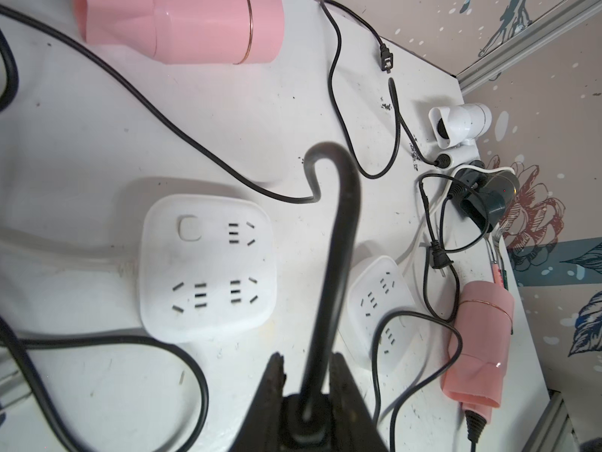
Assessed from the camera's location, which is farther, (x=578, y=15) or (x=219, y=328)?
(x=578, y=15)

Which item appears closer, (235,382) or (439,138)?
(235,382)

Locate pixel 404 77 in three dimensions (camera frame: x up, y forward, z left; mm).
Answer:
(266, 475, -198)

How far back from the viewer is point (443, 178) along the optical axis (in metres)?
0.47

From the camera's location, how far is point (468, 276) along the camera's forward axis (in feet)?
1.46

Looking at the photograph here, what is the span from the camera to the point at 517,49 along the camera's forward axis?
0.57 m

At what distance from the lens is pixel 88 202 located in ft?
0.59

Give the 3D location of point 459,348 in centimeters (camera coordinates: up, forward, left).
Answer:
(-14.0, 30.9, -19.4)

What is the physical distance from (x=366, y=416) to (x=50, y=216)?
0.698ft

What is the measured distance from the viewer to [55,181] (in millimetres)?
172

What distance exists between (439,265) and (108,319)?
39.9cm

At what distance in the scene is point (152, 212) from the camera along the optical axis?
6.85 inches

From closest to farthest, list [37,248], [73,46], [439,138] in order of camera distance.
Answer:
[37,248]
[73,46]
[439,138]

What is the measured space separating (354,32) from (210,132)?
0.33 m

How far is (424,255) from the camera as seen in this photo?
38.6 cm

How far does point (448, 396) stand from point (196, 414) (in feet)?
1.07

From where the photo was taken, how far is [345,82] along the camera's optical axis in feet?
1.22

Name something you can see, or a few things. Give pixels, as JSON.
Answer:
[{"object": "black cord", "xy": [336, 242]}]
